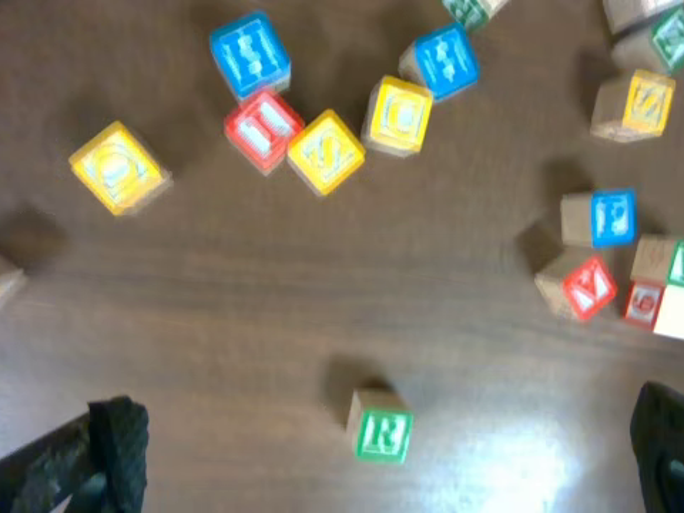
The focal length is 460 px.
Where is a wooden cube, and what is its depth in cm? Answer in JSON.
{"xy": [379, 425], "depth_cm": 26.5}
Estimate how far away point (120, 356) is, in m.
0.262
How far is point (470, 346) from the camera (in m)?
0.307
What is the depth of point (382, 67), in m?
0.277
